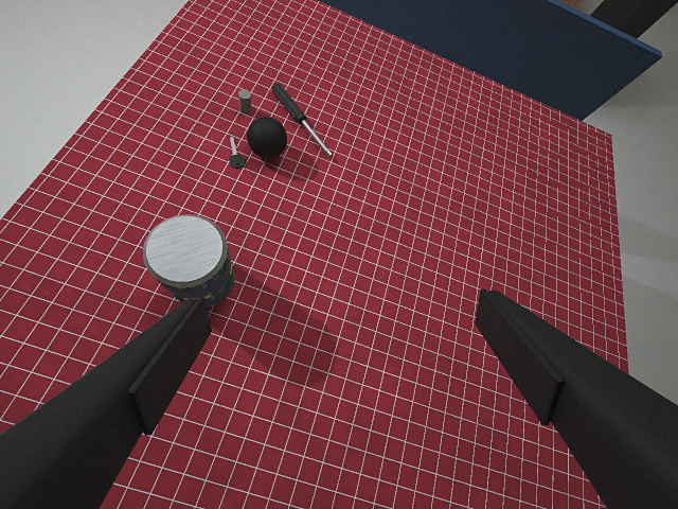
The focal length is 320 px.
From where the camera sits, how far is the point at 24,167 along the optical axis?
1050 mm

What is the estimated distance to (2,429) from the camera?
1.020 ft

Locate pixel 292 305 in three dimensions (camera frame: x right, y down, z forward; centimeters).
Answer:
(-6.0, 6.7, 41.6)

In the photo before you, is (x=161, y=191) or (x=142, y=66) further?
(x=142, y=66)

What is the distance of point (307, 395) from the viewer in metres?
0.383

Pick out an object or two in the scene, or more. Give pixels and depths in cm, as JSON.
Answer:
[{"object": "ball", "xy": [267, 137], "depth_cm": 43.6}, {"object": "screwdriver", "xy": [297, 113], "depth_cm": 50.5}, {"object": "cap", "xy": [245, 101], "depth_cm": 47.9}, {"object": "key", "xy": [235, 157], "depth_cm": 46.9}, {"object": "can", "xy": [190, 259], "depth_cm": 29.9}]

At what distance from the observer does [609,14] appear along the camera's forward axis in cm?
152.2

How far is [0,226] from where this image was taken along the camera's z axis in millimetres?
371

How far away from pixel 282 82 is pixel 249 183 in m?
0.208

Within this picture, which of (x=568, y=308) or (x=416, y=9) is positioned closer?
(x=568, y=308)

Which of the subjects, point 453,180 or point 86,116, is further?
point 86,116

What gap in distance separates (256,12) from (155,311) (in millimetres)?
553

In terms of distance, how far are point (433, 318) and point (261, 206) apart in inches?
11.47

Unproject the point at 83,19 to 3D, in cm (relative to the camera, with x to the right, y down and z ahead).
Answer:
(-103.4, -94.9, 129.9)

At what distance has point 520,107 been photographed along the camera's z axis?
0.663 m

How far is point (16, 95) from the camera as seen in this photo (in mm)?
1126

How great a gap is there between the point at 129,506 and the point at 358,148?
52.7 cm

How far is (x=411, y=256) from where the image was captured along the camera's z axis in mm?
482
